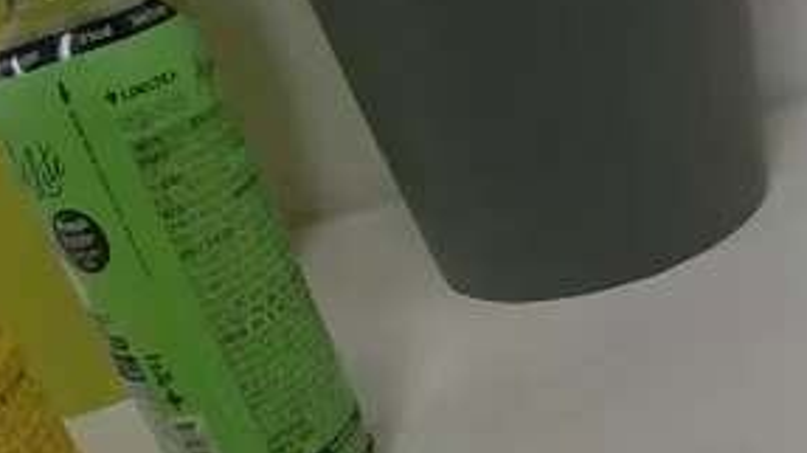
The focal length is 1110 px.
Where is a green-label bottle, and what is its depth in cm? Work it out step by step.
Pixel: (119, 128)
Endpoints: (63, 252), (245, 157)
Span in the image = sqrt((245 - 63)^2 + (252 - 157)^2) = 205 px
Physical span: about 5.7 cm
Distance from the camera = focal length * physical span / span in the image = 1110 * 5.7 / 205 = 30.9 cm
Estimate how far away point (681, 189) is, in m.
0.439
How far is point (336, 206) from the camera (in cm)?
64.3
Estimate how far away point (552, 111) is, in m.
0.412
